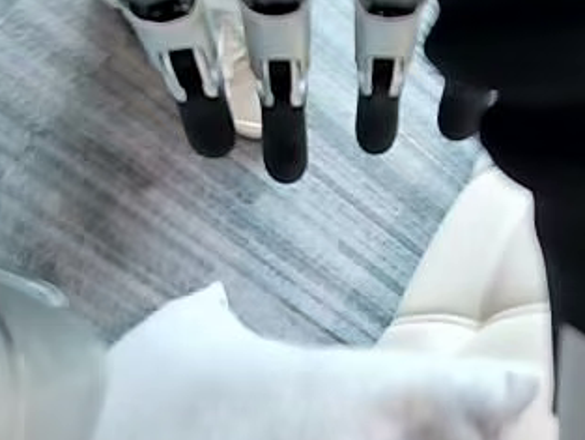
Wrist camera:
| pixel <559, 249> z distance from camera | 6.9 centimeters |
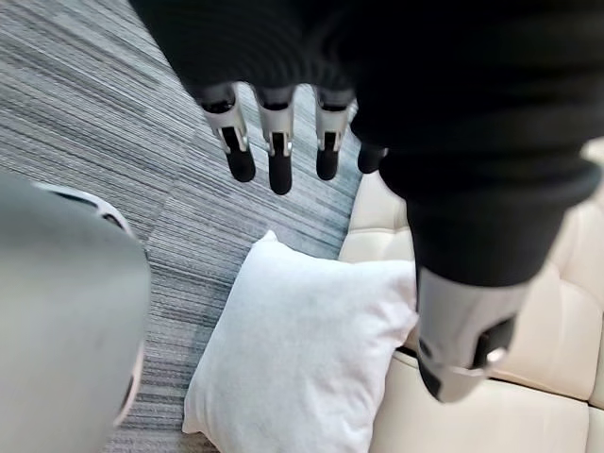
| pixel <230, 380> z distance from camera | 43.4 centimeters |
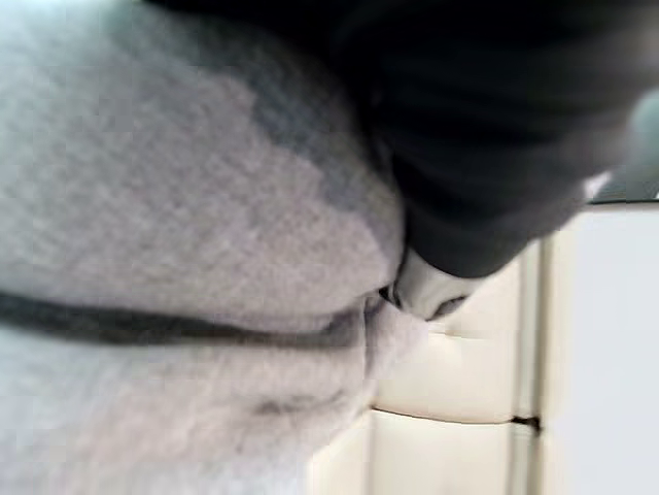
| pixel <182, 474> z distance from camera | 6.8 centimeters |
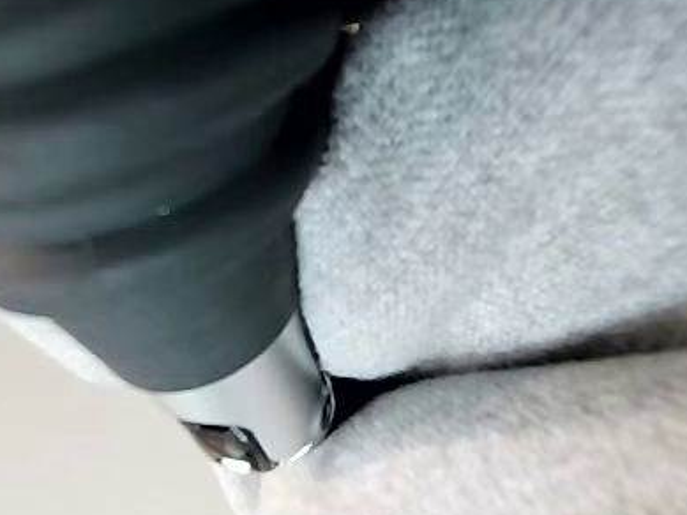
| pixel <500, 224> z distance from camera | 7.1 centimeters |
